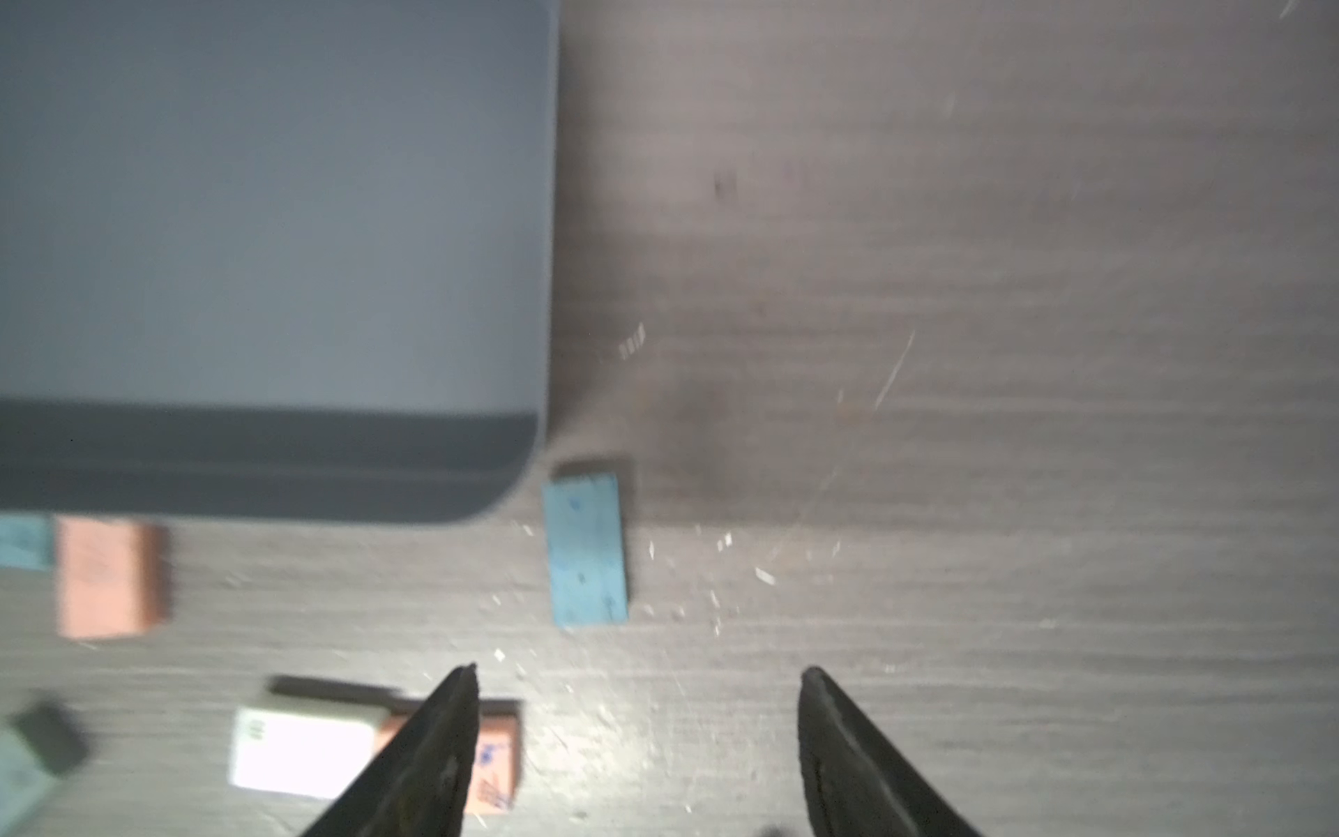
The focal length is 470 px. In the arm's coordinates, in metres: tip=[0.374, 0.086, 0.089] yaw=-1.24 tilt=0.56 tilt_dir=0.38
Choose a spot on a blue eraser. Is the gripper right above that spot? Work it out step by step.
Blue eraser: pixel (588, 577)
Where the gripper would land: (659, 596)
Offset right in the image ≈ -0.024 m
Offset up in the image ≈ 0.007 m
Image right, in the arm's axes = (cos(yaw), sin(yaw)) = (cos(-1.24), sin(-1.24)) = (0.325, -0.946)
Image up, in the arm's axes = (-sin(yaw), cos(yaw)) = (0.946, 0.325)
Move = offset right × image right + offset up × image up = -0.024 × (0.325, -0.946) + 0.007 × (0.946, 0.325) = (-0.001, 0.025) m
Goal = tip + move = (0.374, 0.086) + (-0.001, 0.025) = (0.373, 0.111) m
Length of the move = √((-0.001)² + 0.025²) = 0.025 m
Lined up (within 0.02 m)? 0.025 ≥ 0.02, so no
